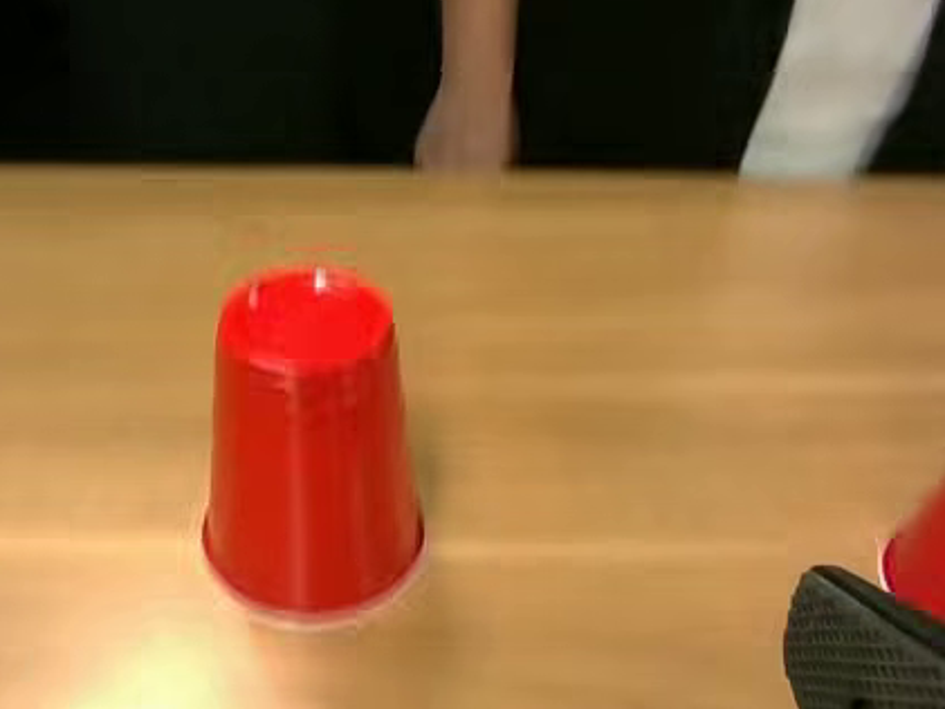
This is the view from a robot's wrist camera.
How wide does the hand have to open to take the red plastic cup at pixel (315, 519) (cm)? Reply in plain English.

My estimate is 7.0 centimetres.

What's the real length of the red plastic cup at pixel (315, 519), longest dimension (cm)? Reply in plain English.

Maybe 13.5 centimetres.

